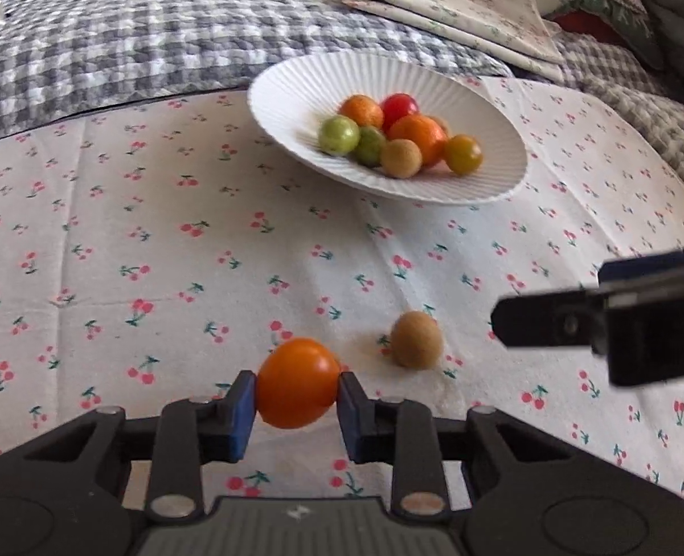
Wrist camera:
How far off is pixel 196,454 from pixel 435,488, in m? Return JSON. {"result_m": 0.046}
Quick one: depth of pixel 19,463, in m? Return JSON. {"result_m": 0.056}
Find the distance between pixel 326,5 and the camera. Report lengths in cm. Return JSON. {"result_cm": 42.1}
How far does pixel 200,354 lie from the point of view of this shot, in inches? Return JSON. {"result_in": 8.0}
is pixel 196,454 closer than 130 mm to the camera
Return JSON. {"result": true}
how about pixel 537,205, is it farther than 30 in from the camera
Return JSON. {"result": false}
